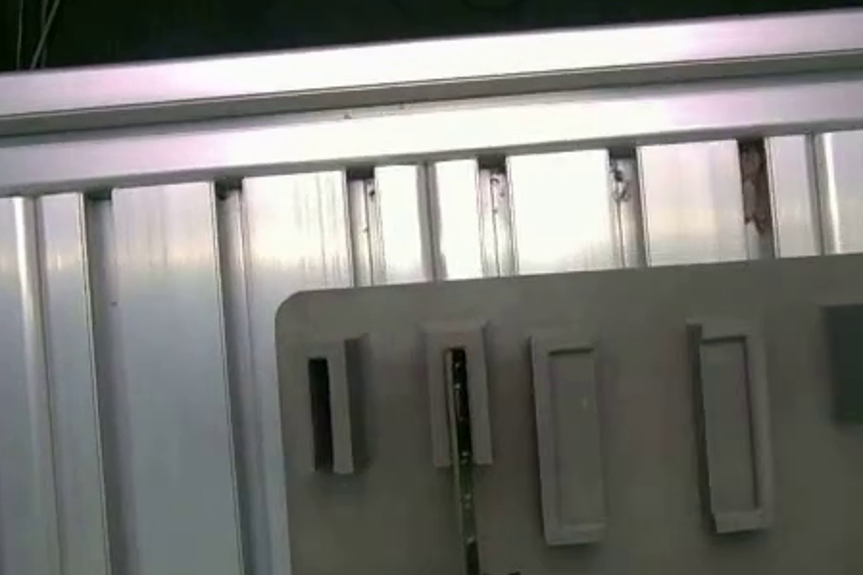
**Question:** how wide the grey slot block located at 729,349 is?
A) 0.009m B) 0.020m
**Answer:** B) 0.020m

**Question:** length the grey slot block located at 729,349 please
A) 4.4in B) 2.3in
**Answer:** B) 2.3in

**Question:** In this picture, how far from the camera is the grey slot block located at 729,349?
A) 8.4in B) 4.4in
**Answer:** A) 8.4in

